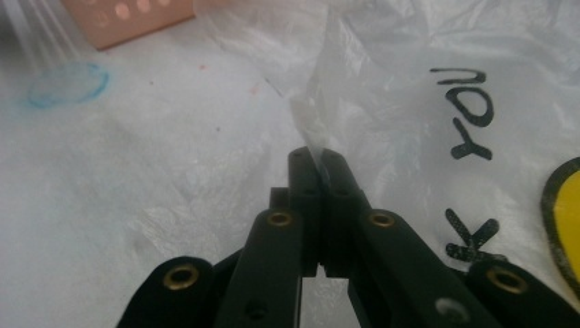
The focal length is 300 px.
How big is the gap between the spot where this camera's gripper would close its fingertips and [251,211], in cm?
3.8

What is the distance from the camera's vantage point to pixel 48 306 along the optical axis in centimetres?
11.4

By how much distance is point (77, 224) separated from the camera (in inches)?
5.25

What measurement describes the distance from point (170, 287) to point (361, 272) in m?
0.043

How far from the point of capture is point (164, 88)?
0.612ft

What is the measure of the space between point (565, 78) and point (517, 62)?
2.7cm

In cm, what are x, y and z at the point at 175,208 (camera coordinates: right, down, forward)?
(-5.2, 2.0, 13.8)

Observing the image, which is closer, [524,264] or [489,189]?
[524,264]

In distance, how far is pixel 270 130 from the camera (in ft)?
0.542

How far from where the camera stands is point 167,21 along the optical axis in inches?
8.71

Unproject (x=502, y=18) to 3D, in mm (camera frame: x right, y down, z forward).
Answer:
(162, -111, 223)

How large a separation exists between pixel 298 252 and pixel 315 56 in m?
0.169

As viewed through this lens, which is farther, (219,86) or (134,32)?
(134,32)

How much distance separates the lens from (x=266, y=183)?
14.5 cm

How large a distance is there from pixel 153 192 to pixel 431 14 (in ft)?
0.758

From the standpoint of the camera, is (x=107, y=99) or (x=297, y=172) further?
(x=107, y=99)

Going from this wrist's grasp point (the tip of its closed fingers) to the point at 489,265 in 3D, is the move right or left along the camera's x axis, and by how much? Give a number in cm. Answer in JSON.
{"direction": "right", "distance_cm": 3.1}

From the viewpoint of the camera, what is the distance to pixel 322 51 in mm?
205

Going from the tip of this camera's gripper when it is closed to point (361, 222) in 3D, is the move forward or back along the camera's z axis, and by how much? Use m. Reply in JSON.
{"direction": "back", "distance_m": 0.040}

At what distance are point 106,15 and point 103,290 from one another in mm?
174

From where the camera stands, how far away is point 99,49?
0.208m

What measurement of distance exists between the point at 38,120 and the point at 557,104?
11.73 inches

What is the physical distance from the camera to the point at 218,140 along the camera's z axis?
0.161 m

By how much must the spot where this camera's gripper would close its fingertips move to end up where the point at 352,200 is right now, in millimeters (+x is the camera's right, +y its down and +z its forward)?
(8, 1, -33)

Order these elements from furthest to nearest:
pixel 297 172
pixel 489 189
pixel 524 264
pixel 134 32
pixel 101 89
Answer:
pixel 134 32
pixel 101 89
pixel 489 189
pixel 524 264
pixel 297 172

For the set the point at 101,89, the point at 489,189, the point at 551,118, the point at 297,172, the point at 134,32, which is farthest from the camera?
the point at 134,32

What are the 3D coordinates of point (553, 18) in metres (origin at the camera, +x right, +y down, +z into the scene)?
(0.201, -0.112, 0.225)
